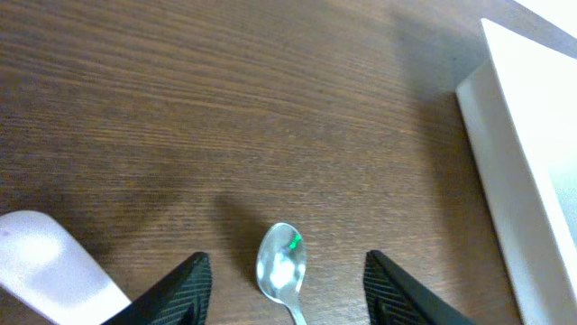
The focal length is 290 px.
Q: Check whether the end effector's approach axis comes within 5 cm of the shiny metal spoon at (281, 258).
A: yes
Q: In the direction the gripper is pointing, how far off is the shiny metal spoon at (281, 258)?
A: 3.1 cm
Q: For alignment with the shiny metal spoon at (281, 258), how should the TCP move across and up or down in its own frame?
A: left: 0.3 cm; down: 2.7 cm
